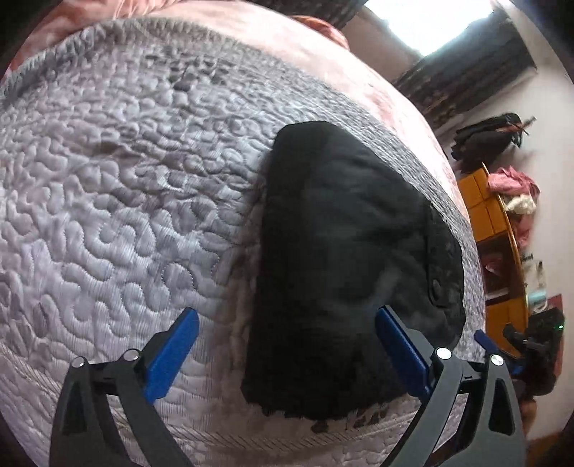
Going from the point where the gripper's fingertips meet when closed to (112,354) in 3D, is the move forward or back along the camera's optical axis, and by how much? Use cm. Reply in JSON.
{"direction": "back", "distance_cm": 2.1}

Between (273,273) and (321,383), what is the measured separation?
3.34 inches

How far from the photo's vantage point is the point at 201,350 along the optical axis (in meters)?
0.14

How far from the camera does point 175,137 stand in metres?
0.18

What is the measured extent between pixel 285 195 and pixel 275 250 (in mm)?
45

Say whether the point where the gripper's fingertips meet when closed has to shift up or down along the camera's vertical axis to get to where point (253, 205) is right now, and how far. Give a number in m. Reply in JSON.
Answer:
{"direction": "up", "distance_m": 0.072}

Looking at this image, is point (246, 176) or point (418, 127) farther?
point (418, 127)

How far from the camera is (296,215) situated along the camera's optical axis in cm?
16.0

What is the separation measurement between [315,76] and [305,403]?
1.904 ft

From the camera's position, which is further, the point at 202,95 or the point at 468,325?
the point at 468,325

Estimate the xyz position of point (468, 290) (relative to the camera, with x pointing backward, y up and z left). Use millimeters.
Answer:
(-460, -130, -520)

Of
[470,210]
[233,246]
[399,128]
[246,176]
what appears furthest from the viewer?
[470,210]

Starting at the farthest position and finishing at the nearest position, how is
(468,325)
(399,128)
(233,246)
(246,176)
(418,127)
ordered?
(418,127)
(399,128)
(468,325)
(246,176)
(233,246)

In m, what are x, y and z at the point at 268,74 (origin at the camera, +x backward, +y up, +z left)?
(-0.305, 0.300, 0.033)

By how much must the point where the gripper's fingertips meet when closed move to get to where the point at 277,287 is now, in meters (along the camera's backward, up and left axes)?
(-0.018, 0.005, 0.006)

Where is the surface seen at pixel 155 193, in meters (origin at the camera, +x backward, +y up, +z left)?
(-0.161, 0.043, 0.112)

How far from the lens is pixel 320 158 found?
182mm

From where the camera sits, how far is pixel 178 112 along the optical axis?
0.634ft

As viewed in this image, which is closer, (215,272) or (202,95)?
(215,272)

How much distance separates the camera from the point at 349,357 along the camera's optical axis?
124 millimetres

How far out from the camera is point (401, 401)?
223 millimetres

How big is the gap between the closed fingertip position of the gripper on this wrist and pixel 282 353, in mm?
38

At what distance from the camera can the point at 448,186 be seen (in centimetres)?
66.9

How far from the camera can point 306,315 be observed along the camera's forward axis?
0.13 m

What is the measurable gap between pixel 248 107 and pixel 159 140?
132 mm

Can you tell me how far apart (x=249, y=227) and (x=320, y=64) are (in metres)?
0.59

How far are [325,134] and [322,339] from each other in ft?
0.60
